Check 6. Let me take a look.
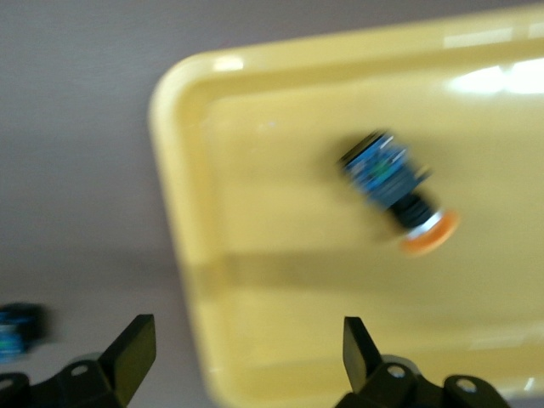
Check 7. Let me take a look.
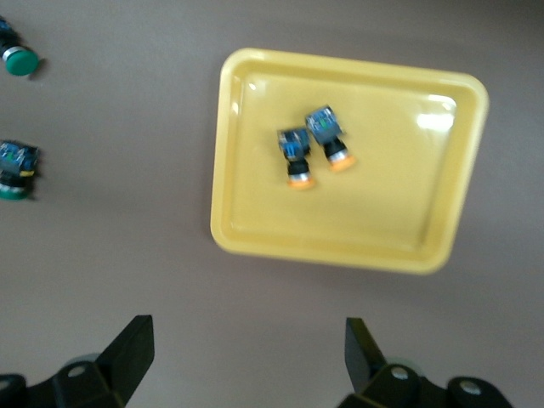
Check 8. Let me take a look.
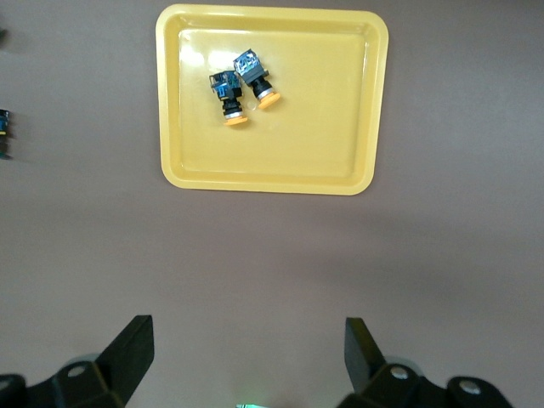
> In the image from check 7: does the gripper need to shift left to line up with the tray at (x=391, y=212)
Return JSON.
{"estimate": false}
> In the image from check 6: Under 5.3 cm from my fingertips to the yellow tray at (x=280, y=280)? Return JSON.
{"estimate": false}
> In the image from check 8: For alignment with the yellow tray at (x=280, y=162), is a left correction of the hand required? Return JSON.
{"estimate": false}
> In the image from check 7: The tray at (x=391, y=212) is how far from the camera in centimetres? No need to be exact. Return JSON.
{"estimate_cm": 47}
